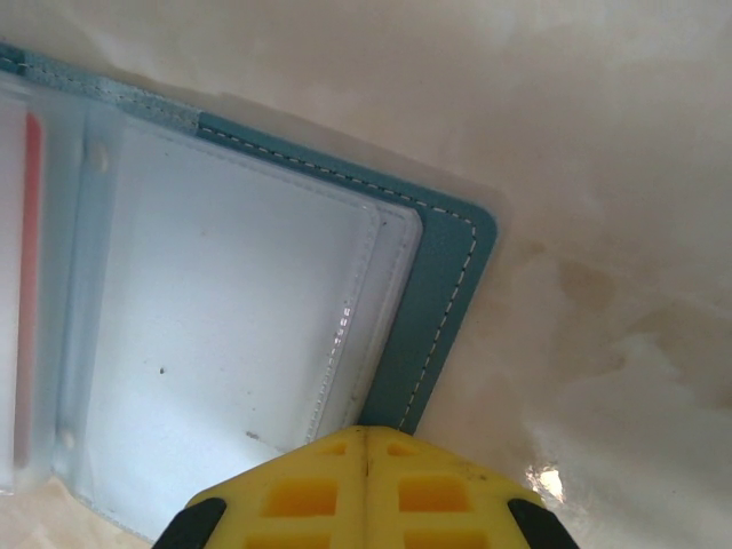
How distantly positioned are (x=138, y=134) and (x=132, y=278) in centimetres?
3.0

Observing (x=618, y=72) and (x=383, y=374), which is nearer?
(x=618, y=72)

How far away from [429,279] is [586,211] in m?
0.03

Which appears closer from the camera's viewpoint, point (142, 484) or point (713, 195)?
point (713, 195)

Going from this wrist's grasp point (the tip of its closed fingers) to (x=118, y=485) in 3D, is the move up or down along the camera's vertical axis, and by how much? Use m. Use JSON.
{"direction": "down", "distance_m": 0.018}

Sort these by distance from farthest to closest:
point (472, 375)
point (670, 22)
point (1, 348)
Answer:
point (1, 348) → point (472, 375) → point (670, 22)

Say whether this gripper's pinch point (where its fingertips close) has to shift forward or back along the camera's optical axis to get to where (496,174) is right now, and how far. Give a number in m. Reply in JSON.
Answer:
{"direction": "back", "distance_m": 0.017}

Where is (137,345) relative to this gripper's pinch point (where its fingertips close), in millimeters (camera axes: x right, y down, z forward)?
(-52, -20, 7)

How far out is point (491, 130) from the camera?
75 mm

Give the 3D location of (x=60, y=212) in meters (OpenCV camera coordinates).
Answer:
(-0.066, -0.015, 0.096)

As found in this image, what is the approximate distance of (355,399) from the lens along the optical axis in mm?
92

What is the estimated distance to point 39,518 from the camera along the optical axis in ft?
0.43

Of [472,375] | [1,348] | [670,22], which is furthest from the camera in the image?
[1,348]

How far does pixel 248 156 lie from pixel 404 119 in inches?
1.19

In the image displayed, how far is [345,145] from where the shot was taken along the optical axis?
3.23 inches

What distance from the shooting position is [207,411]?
10.0cm

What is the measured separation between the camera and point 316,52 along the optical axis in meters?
0.08

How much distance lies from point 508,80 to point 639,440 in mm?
68

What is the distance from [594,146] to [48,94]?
4.13 inches

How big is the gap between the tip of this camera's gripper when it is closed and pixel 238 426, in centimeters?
2.9

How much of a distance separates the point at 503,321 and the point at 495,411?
0.02m

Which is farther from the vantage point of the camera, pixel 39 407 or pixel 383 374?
pixel 39 407

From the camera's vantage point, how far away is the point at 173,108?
0.09 meters

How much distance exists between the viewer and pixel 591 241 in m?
0.07

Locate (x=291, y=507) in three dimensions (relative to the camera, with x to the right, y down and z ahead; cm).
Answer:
(-1.2, 3.7, 7.2)

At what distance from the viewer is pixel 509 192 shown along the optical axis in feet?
0.25

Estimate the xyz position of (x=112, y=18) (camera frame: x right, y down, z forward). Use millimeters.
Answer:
(-50, -51, 88)
